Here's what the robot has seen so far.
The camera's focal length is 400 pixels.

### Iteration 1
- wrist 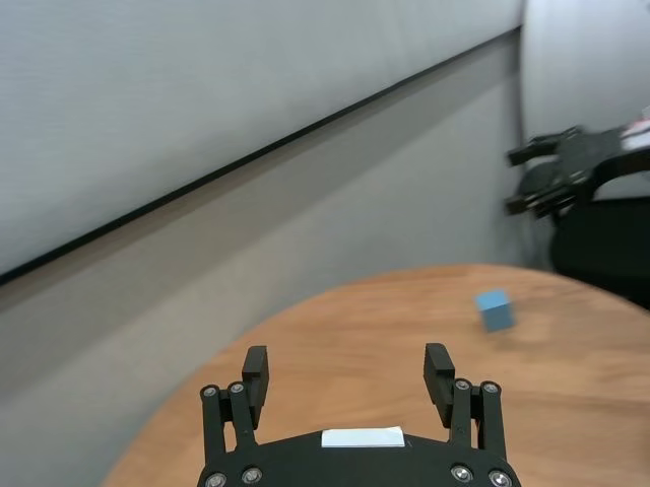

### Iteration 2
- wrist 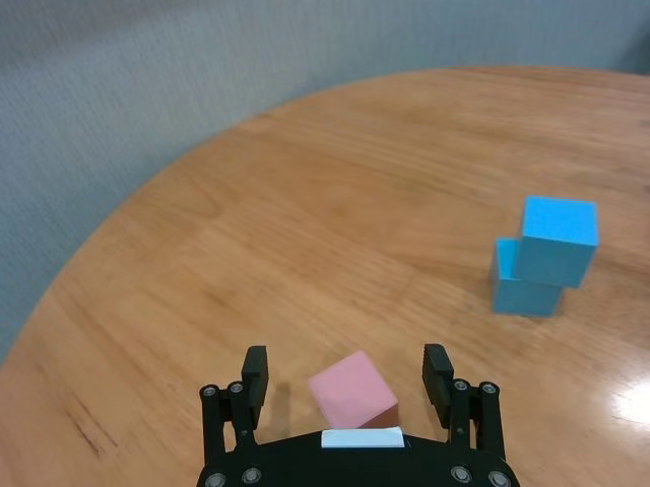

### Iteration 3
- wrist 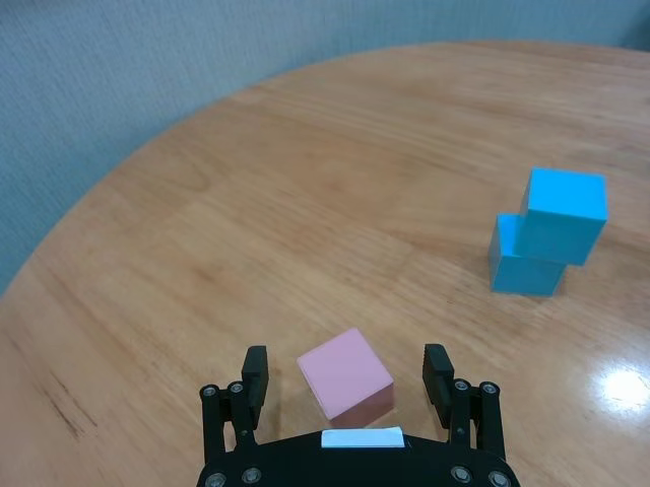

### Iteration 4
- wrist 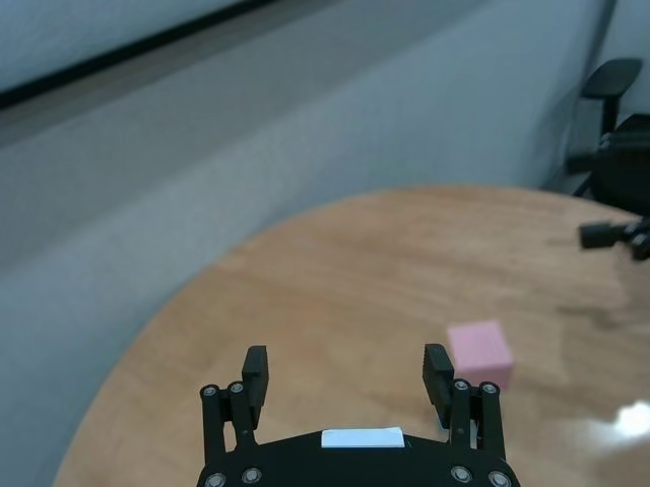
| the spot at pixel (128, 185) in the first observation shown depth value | 51 cm. |
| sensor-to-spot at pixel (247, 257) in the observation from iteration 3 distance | 26 cm. |
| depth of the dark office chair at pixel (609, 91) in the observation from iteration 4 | 92 cm. |
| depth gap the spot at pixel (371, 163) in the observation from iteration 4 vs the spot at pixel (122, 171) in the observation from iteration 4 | 25 cm. |
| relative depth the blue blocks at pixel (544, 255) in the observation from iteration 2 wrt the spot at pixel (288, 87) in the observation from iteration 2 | -27 cm. |
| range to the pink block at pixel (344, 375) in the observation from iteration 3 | 16 cm. |
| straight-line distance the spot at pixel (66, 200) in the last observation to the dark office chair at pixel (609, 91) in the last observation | 111 cm. |
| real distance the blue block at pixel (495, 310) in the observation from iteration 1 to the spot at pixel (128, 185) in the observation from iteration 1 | 46 cm. |
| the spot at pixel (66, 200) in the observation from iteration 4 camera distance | 36 cm. |
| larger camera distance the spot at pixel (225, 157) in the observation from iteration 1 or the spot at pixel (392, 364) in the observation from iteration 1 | The spot at pixel (225, 157) in the observation from iteration 1. |
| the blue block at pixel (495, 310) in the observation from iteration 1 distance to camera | 41 cm. |
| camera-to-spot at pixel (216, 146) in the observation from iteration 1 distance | 59 cm. |
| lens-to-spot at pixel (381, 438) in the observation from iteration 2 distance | 10 cm. |
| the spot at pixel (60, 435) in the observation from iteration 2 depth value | 21 cm. |
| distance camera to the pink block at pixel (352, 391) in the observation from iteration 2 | 17 cm. |
